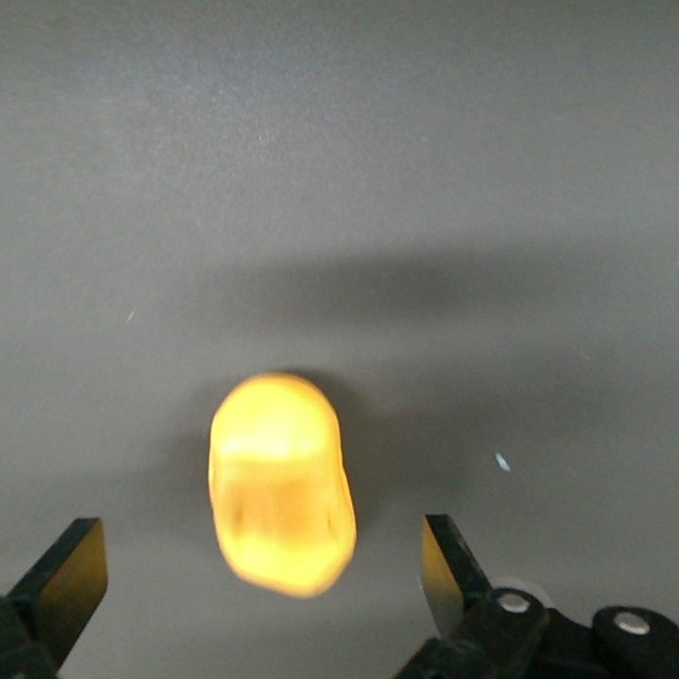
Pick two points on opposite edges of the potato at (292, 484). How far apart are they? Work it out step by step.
True size ≈ 5.5 cm
Opposite edges: (209, 499), (345, 475)
Size in the image = √((345 - 209)² + (499 - 475)²) = 138 px
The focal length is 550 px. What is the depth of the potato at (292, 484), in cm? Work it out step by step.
Distance from the camera = focal length × true size / size in the image = 550 × 5.5 / 138 = 21.9 cm
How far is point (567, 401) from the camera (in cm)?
24.4
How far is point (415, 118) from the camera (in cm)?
21.7
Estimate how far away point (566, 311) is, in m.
0.235
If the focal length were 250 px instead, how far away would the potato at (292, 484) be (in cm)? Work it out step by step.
Distance from the camera = focal length × true size / size in the image = 250 × 5.5 / 138 = 10.0 cm
